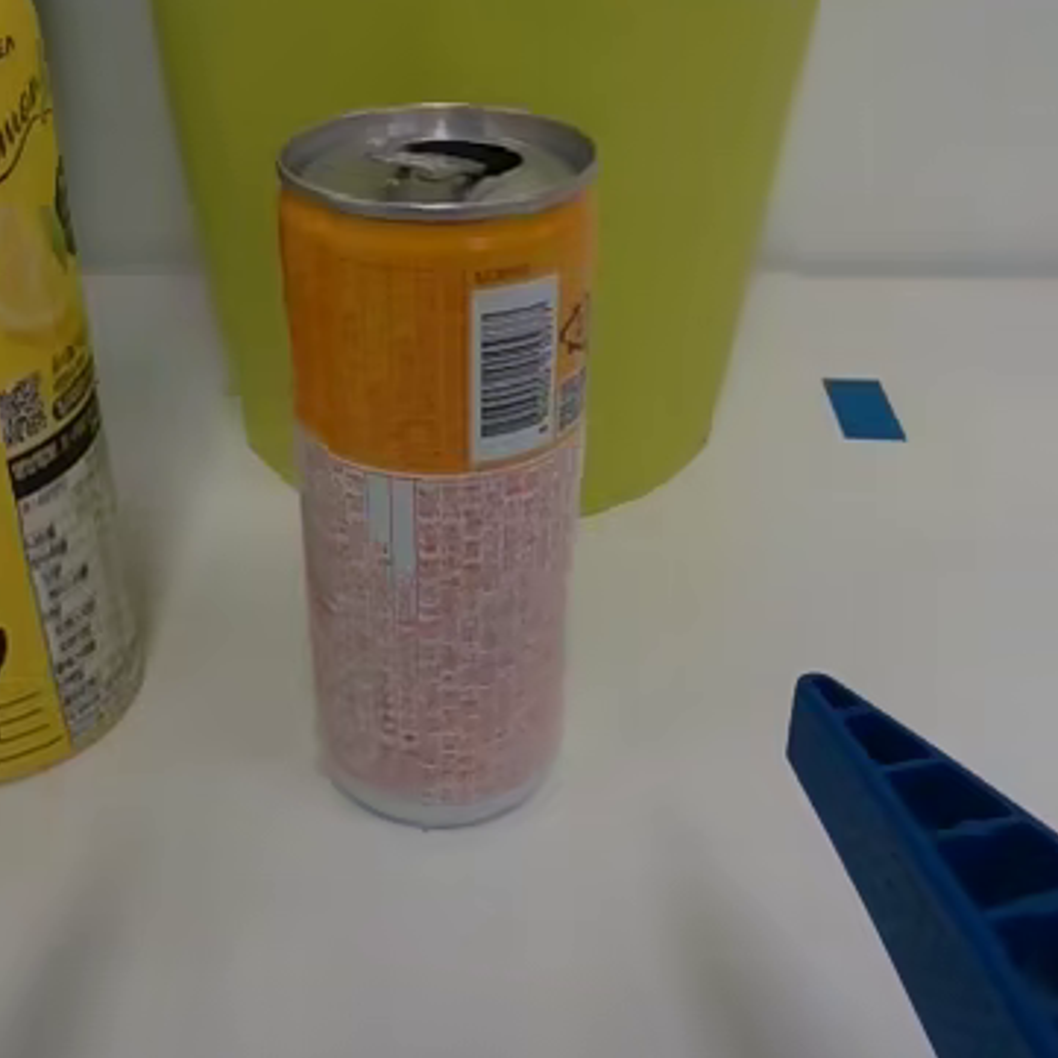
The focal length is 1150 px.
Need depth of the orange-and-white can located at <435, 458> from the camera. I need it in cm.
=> 18 cm
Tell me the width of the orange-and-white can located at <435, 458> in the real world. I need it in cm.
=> 5 cm
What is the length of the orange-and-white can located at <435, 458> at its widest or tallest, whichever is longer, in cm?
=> 14 cm
